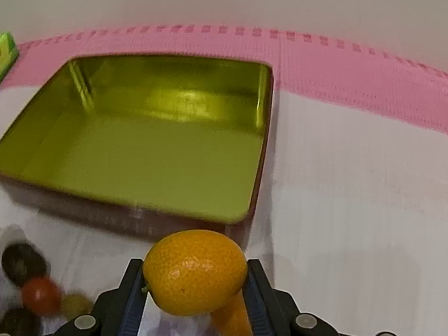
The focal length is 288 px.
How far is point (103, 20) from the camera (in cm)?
41.6
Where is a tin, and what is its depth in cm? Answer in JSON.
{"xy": [139, 156], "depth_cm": 25.4}
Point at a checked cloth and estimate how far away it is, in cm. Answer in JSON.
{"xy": [405, 250], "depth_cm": 17.6}
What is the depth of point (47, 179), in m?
0.249
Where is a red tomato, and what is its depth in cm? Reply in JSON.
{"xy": [41, 295], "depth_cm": 16.3}
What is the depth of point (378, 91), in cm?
28.4
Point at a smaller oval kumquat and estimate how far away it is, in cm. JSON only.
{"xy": [194, 271], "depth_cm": 9.7}
